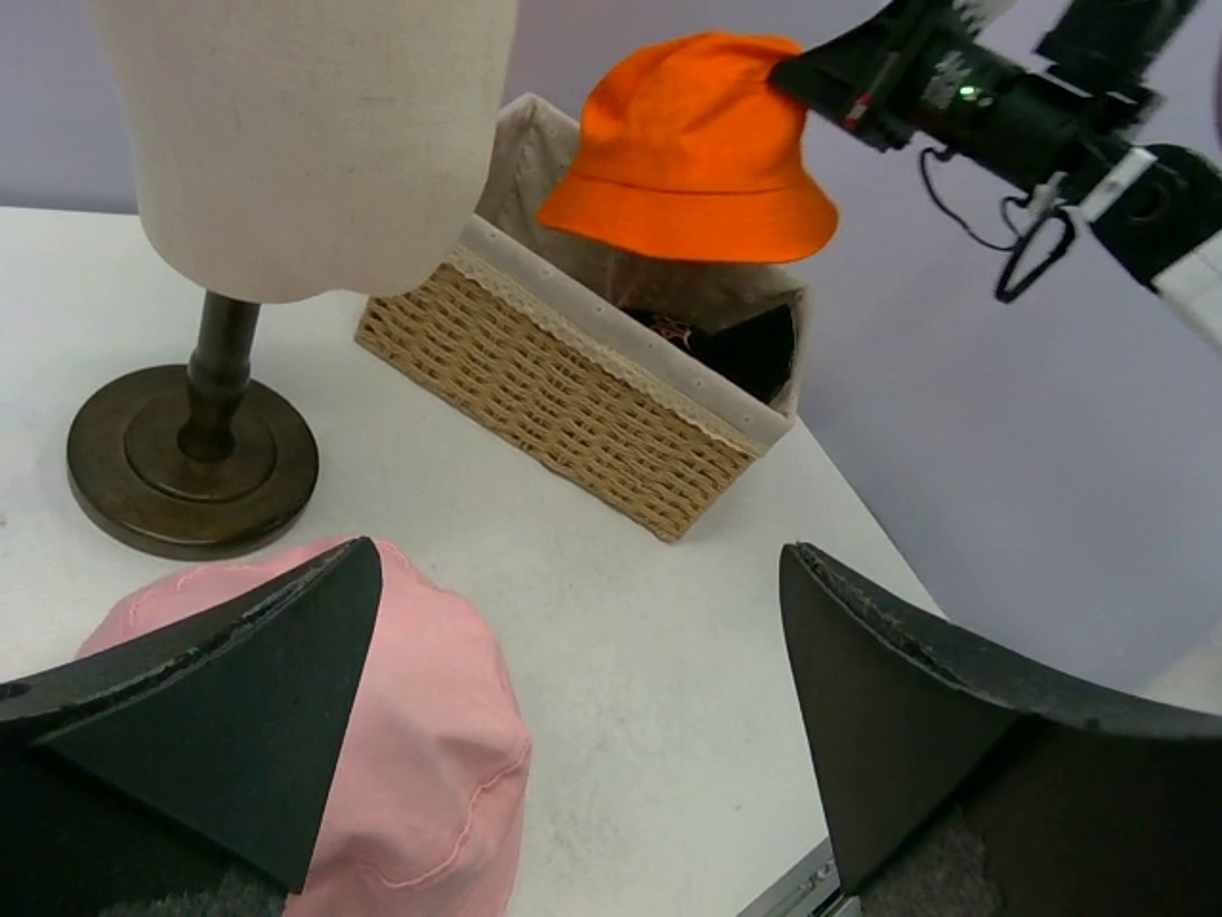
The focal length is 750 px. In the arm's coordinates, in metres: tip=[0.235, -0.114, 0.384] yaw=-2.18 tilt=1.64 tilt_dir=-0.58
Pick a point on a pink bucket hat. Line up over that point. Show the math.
Pink bucket hat: at (422, 820)
Going straight down, the gripper lands at: (390, 774)
Offset right in the image: about 0.015 m
Offset up in the image: about -0.008 m
Image right, in the arm's axes = (cos(yaw), sin(yaw)) = (cos(-2.18), sin(-2.18)) = (-0.572, -0.820)
Image up, in the arm's axes = (-sin(yaw), cos(yaw)) = (0.820, -0.572)
Move = offset right * image right + offset up * image up = 0.015 * (-0.572, -0.820) + (-0.008) * (0.820, -0.572) = (-0.015, -0.008) m
New position = tip + move = (0.235, -0.114) + (-0.015, -0.008) = (0.220, -0.122) m
Distance to move = sqrt((-0.015)^2 + (-0.008)^2) = 0.017 m
Lined up to begin with (within 0.02 m)? 0.017 < 0.02, so yes
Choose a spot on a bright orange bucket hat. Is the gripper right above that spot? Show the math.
Bright orange bucket hat: at (690, 172)
Going straight down, the gripper lands at: (390, 774)
Offset right in the image: about 0.108 m
Offset up in the image: about 0.424 m
Image right, in the arm's axes = (cos(yaw), sin(yaw)) = (cos(-2.18), sin(-2.18)) = (-0.572, -0.820)
Image up, in the arm's axes = (-sin(yaw), cos(yaw)) = (0.820, -0.572)
Move = offset right * image right + offset up * image up = 0.108 * (-0.572, -0.820) + 0.424 * (0.820, -0.572) = (0.286, -0.331) m
New position = tip + move = (0.235, -0.114) + (0.286, -0.331) = (0.521, -0.445) m
Distance to move = sqrt(0.286^2 + (-0.331)^2) = 0.437 m
Lined up (within 0.02 m)? 0.437 >= 0.02, so no
